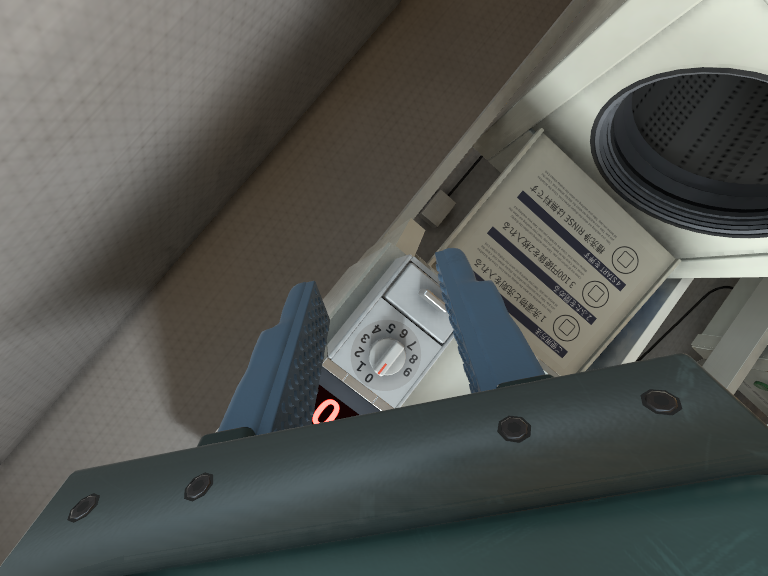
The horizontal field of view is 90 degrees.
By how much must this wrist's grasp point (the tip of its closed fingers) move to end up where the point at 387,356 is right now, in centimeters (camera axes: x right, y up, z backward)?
(0.4, -5.2, -13.5)

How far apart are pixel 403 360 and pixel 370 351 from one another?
27 mm

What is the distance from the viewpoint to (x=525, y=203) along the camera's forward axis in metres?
0.724

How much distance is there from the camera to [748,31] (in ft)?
1.325

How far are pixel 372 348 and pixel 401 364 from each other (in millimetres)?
26

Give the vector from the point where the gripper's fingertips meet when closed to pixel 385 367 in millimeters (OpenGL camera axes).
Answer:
(3, -60, -135)

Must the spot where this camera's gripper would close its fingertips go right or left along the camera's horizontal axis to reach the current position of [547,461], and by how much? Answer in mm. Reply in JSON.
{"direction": "right", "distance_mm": 23}

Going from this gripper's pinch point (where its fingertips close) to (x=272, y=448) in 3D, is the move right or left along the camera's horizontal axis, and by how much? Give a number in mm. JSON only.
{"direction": "left", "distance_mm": 17}

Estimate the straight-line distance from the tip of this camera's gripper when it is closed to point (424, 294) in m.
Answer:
0.139

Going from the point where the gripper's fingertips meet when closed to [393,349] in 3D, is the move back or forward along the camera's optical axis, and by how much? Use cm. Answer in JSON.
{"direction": "forward", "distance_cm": 13.6}

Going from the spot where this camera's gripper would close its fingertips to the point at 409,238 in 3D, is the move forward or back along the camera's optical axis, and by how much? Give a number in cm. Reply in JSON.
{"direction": "forward", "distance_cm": 27.2}

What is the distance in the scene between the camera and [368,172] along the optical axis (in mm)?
1091

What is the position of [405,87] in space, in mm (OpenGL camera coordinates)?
(62, 577, -1105)

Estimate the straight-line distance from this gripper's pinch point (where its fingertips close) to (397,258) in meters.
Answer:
0.201

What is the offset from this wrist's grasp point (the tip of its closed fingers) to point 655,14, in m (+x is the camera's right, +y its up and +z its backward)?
(0.312, 0.313, -0.287)

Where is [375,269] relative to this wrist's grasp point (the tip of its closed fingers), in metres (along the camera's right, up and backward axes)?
(-0.006, 0.017, -0.206)

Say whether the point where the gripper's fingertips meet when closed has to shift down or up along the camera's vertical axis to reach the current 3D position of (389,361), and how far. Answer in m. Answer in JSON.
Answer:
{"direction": "down", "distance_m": 0.055}

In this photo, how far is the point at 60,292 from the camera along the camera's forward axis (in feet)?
2.150

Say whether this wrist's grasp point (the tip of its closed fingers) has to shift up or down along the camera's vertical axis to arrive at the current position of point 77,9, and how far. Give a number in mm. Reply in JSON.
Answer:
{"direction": "up", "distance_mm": 258}

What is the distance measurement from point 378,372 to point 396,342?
0.026 m
